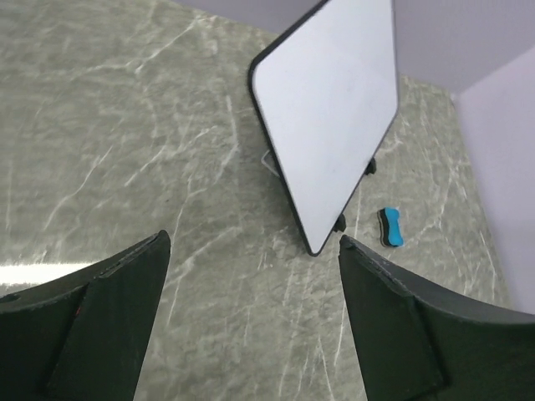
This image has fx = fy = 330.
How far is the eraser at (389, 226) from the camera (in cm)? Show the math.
True span ≈ 7.4 cm
Opposite edges: (388, 207), (392, 247)
Apparent span = √((392 - 388)² + (247 - 207)²) = 40 px
Distance from the camera = focal length · true span / apparent span = 330 · 7.4 / 40 = 61.0 cm
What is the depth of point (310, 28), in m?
0.36
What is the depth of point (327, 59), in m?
0.41
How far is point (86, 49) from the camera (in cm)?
45.5
